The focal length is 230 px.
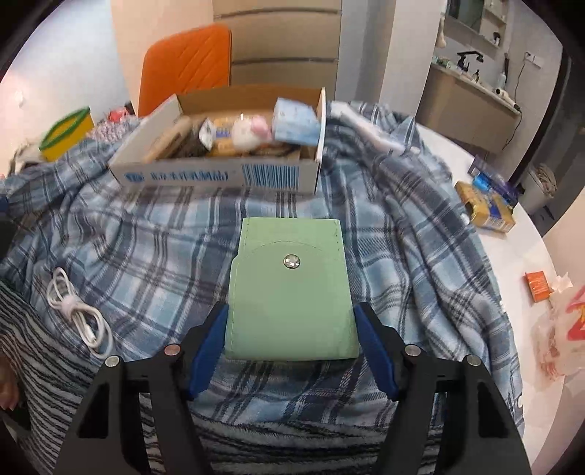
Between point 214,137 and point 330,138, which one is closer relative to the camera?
point 214,137

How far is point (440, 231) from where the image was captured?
156 mm

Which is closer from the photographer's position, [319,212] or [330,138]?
[319,212]

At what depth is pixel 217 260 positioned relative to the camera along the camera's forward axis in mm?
160

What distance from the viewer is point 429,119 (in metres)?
0.980

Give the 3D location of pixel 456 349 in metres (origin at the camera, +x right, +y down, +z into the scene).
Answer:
(0.110, 0.069, 0.109)

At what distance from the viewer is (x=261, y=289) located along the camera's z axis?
0.399 feet

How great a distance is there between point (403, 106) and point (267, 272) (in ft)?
4.090

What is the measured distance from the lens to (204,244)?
0.536 feet

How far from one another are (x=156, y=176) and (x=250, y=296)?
176mm

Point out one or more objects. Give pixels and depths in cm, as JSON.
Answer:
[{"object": "shiny metal snap", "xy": [292, 261], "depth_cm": 13.4}, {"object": "brown corrugated cardboard box", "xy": [219, 172], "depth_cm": 18.9}, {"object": "blue-and-white plaid woven cloth", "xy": [154, 234], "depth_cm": 16.3}]

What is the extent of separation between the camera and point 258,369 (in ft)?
0.387

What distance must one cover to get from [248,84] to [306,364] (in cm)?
106.8

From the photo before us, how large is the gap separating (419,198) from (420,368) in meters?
0.158

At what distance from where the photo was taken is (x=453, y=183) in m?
0.235

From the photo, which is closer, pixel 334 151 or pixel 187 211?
pixel 187 211

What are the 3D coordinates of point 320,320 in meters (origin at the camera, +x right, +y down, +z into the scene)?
(0.015, 0.039, 0.112)

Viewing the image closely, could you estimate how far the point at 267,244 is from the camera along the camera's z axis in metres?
0.141
